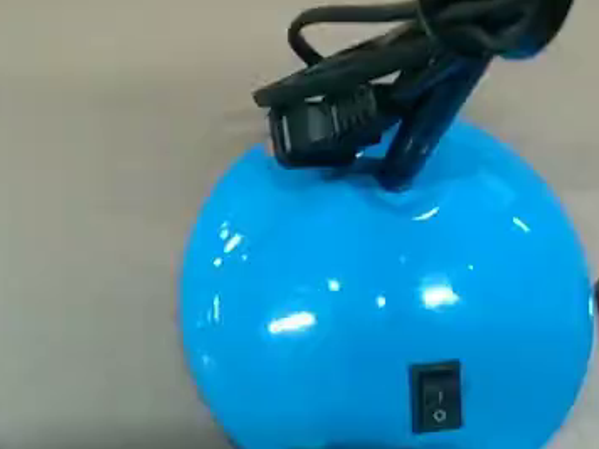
Q: The spot at pixel (359, 200) to the spot at pixel (278, 429), how far? Give it in meters. Use a full sentence.
A: The straight-line distance between the spot at pixel (359, 200) and the spot at pixel (278, 429) is 0.080 m.
Q: How far back from the spot at pixel (455, 89) is the spot at pixel (589, 384) along the optical axis? Give it in meters. Use a full sentence.
A: The difference in camera distance, the spot at pixel (589, 384) minus the spot at pixel (455, 89), is 0.064 m.
Q: what depth is the spot at pixel (359, 200) at
Give it in meters. Use a full sentence.
A: The camera's distance to the spot at pixel (359, 200) comes out to 0.224 m.
